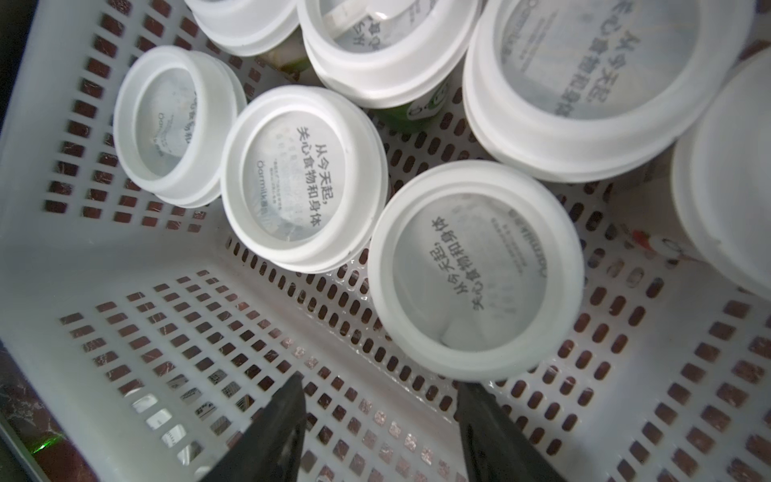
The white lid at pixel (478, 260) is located 2.2 inches from the end effector's fingertips.
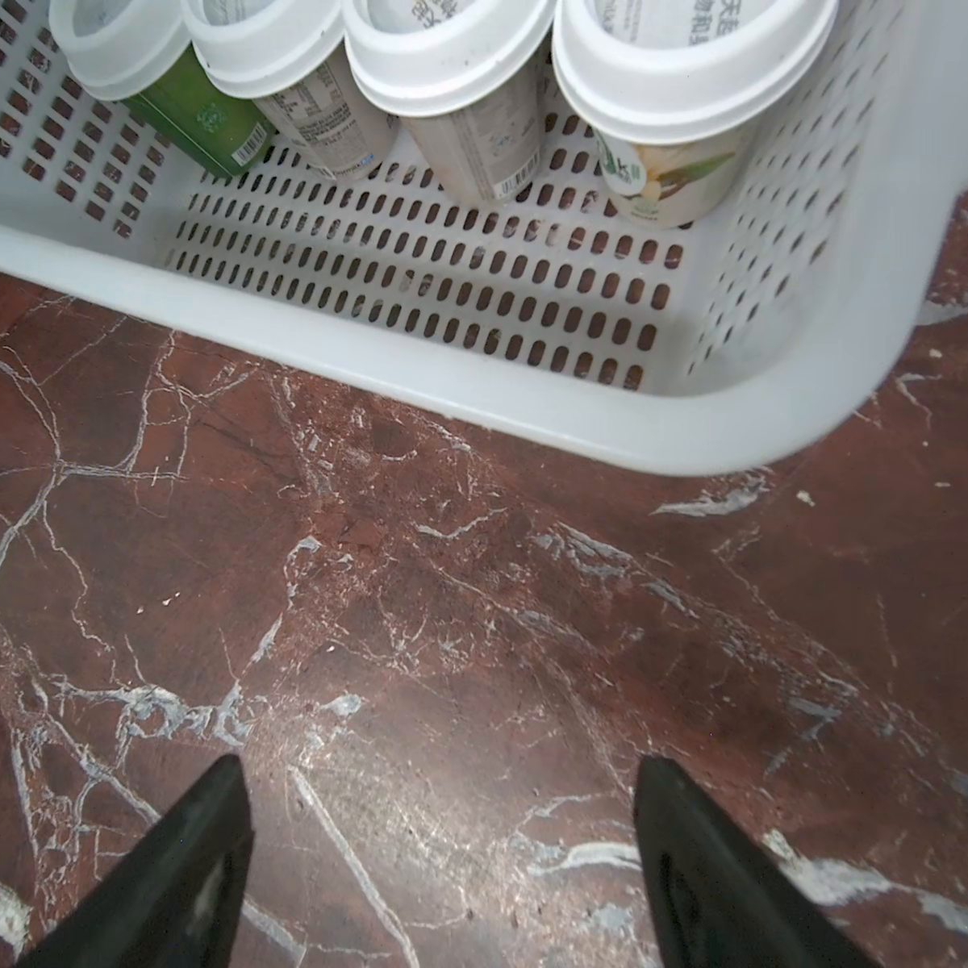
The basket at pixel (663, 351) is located 6.5 inches from the end effector's fingertips.
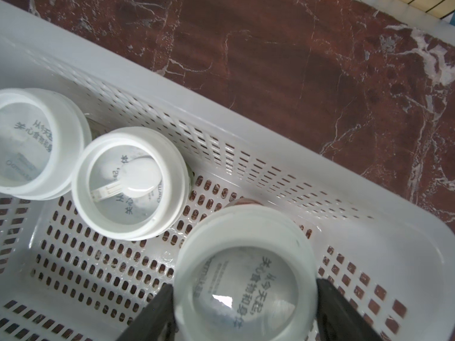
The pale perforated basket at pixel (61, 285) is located 9.4 inches from the end effector's fingertips.
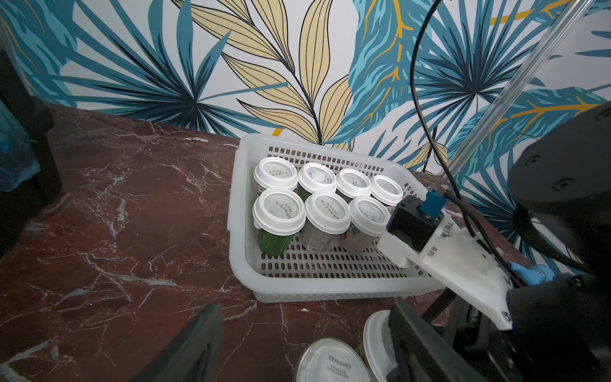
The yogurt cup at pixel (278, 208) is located 8.0 inches from the end effector's fingertips.
